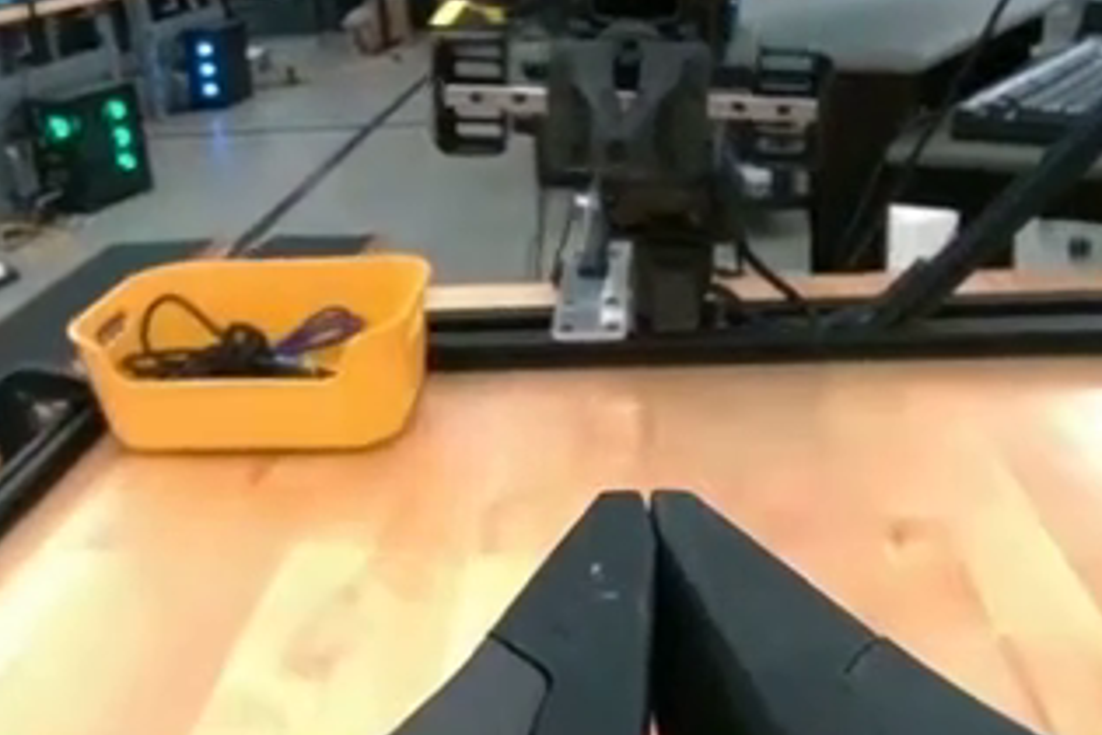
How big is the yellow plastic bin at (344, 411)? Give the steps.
Physical span ≈ 19.8 cm
Edges: (82, 353), (425, 353)
Span in the image = 425 − 82 = 343 px
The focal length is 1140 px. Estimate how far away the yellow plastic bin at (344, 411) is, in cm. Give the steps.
Distance from the camera = focal length × physical span / span in the image = 1140 × 19.8 / 343 = 65.8 cm
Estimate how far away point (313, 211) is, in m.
4.36
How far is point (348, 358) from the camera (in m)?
0.64
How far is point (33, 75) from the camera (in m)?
4.81
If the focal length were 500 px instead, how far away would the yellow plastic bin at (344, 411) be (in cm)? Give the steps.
Distance from the camera = focal length × physical span / span in the image = 500 × 19.8 / 343 = 28.9 cm
